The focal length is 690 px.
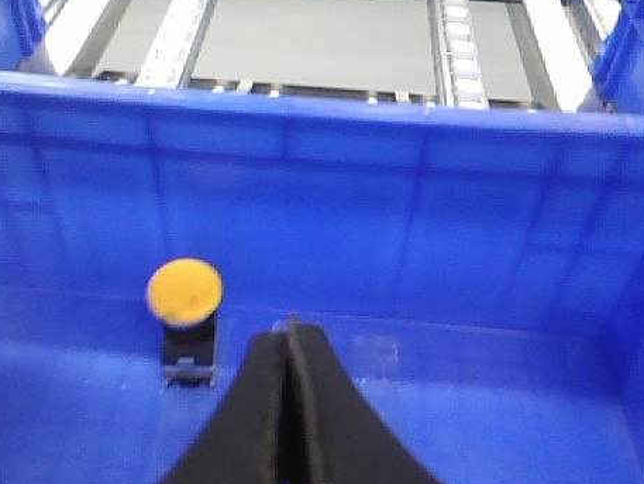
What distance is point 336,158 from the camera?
0.34m

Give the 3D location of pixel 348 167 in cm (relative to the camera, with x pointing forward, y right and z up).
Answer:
(34.5, 1.3, 3.7)

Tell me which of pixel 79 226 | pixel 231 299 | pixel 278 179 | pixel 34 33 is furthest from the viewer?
pixel 34 33

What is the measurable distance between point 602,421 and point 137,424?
251 millimetres

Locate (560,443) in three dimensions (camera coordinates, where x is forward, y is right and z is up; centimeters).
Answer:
(38.2, 12.5, -10.5)

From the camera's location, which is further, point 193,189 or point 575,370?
point 575,370

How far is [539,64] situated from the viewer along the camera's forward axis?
0.65 metres

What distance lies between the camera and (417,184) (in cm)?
35.0

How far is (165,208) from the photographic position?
375mm

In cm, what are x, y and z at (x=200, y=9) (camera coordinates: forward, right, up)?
(69.8, -12.6, 24.1)

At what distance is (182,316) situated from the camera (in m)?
0.34

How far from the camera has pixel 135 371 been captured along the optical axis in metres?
0.40

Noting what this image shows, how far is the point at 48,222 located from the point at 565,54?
48.1 centimetres

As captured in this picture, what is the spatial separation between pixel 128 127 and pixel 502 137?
0.18 metres

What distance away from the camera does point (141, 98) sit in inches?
12.80

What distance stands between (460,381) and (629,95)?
291 millimetres

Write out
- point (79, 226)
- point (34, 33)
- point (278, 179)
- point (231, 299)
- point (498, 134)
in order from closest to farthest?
point (498, 134), point (278, 179), point (79, 226), point (231, 299), point (34, 33)

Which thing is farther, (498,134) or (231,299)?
(231,299)

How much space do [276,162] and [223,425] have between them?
26.8 cm

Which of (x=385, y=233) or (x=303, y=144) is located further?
(x=385, y=233)

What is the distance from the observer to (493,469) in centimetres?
36.9

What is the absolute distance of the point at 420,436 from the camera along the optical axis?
1.244 ft

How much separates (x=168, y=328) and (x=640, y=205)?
0.24 meters
